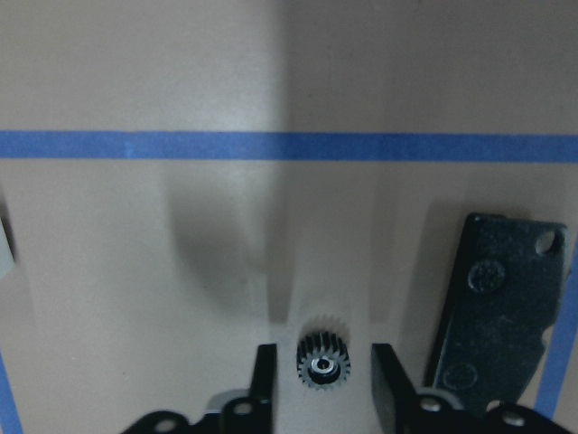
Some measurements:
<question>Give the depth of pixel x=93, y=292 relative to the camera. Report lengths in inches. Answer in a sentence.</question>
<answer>Pixel x=93, y=292 has a depth from the camera of 6.6 inches.</answer>
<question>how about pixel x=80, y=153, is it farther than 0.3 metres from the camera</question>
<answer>No.</answer>
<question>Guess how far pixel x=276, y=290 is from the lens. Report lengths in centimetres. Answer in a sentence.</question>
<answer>The depth of pixel x=276, y=290 is 16.7 centimetres.</answer>
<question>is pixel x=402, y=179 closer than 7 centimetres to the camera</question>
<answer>No.</answer>
